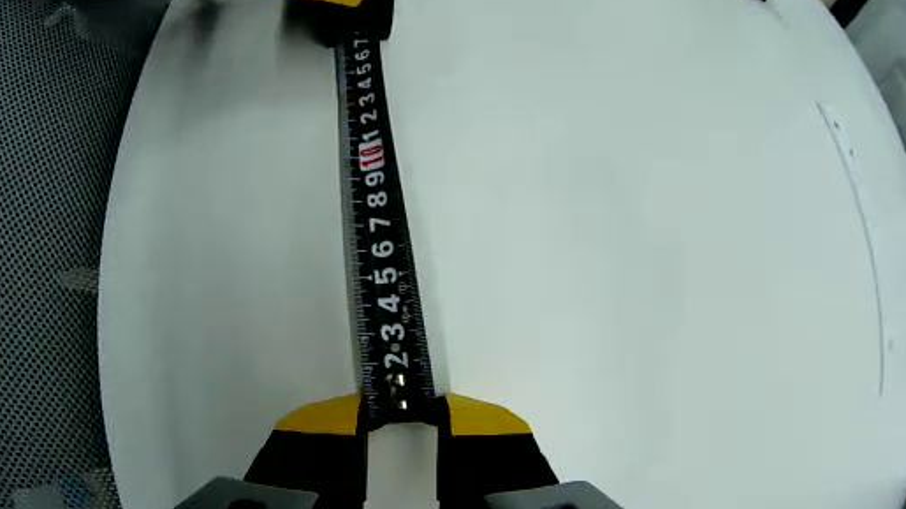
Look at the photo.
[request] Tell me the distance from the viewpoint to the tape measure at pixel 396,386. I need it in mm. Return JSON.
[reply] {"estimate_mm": 108}
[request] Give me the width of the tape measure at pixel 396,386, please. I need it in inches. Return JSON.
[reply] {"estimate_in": 0.8}
